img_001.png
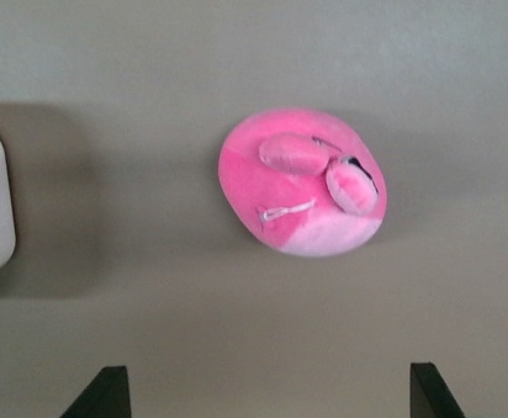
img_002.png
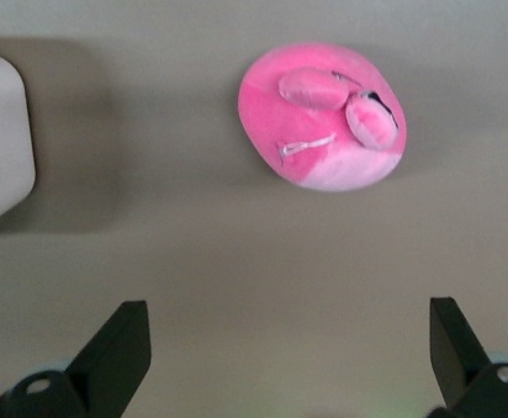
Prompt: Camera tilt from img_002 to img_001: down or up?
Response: up

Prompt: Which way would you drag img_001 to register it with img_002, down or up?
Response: up

